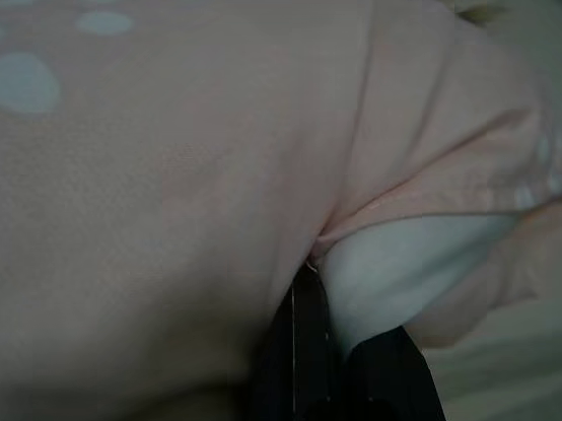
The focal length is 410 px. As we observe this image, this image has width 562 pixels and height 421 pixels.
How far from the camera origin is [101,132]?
0.07 metres

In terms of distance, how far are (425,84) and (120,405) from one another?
0.307ft

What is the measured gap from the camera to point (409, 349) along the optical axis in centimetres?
7.3

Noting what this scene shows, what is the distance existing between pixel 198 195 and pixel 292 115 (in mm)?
25

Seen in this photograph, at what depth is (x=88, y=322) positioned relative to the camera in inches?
2.47

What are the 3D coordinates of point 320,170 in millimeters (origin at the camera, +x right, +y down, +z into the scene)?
(8, -8, 84)

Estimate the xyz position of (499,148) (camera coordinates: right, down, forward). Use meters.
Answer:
(0.054, -0.015, 0.099)

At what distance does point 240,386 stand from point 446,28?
10.7cm

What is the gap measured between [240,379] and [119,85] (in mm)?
60

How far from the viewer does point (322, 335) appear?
2.83 inches

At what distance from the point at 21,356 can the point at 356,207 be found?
0.07 m

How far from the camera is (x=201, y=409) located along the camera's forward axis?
74mm

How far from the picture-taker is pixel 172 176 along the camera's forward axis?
2.80 inches

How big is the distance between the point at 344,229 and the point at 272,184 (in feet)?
0.06

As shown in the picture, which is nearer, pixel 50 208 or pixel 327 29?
pixel 50 208

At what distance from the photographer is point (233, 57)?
0.09m

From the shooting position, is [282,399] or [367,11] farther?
[367,11]

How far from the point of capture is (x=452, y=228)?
8.7 centimetres

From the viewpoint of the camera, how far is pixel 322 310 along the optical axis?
0.08 metres

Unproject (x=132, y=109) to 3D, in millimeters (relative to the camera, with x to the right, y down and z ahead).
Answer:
(-27, -18, 74)

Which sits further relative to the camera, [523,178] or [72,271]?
[523,178]
